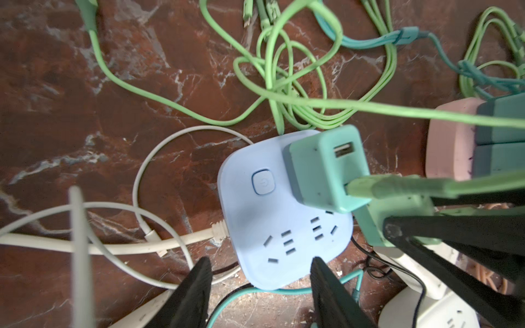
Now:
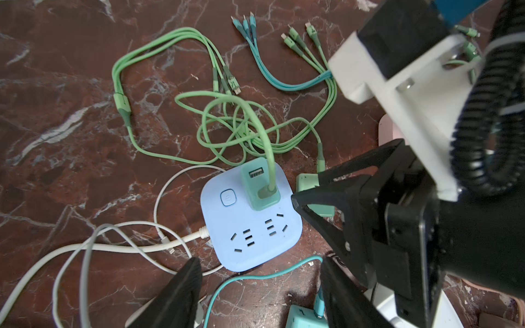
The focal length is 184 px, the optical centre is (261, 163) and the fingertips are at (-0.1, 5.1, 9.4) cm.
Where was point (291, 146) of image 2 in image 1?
[338, 122]
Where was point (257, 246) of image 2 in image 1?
[299, 254]
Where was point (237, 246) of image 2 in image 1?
[272, 255]
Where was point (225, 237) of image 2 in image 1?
[257, 242]
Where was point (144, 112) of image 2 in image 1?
[123, 15]
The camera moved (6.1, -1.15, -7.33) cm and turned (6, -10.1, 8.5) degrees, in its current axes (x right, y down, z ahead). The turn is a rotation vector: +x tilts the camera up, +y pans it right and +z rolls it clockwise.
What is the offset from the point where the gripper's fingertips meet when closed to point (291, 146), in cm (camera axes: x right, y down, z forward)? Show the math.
In image 1: (338, 122)
Lens distortion: small
With the camera's turn undone = (338, 122) rotated by (-6, 10.1, -8.5) degrees = (371, 125)
Disparity in x = 371 − 291 = 80 px
Pixels from centre = 371 − 261 = 110 px
Depth = (focal length × move right − pixels from centre × move ahead) ÷ disparity = (184 × 6.1 − 110 × (-7.33)) ÷ 80 = (1122.4 − (-806.3)) ÷ 80 = 1928.7 ÷ 80 = 24.1 cm
Right of the camera ≈ 3.9 cm
Down from the camera ≈ -2.0 cm
Offset = (right, down, depth) − fingertips = (3.9, -2.0, 24.1) − (-0.1, 5.1, 9.4) = (4.0, -7.1, 14.7) cm
Would the fingertips close on that exact spot? no
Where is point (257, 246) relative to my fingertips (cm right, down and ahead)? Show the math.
In image 1: (299, 254)
Lens distortion: small
With the camera's turn undone = (299, 254) rotated by (-6, 10.1, -8.5) degrees = (355, 276)
Disparity in x = 355 − 257 = 98 px
Pixels from centre = 355 − 261 = 94 px
Depth = (focal length × move right − pixels from centre × move ahead) ÷ disparity = (184 × 6.1 − 94 × (-7.33)) ÷ 98 = (1122.4 − (-689.02)) ÷ 98 = 1811.42 ÷ 98 = 18.5 cm
Right of the camera ≈ -0.3 cm
Down from the camera ≈ 7.8 cm
Offset = (right, down, depth) − fingertips = (-0.3, 7.8, 18.5) − (-0.1, 5.1, 9.4) = (-0.2, 2.7, 9.1) cm
Would the fingertips close on that exact spot? no
